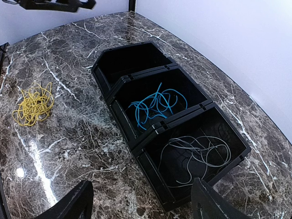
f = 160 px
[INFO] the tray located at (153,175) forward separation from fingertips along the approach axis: 102 mm.
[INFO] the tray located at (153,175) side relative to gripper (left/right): Right.
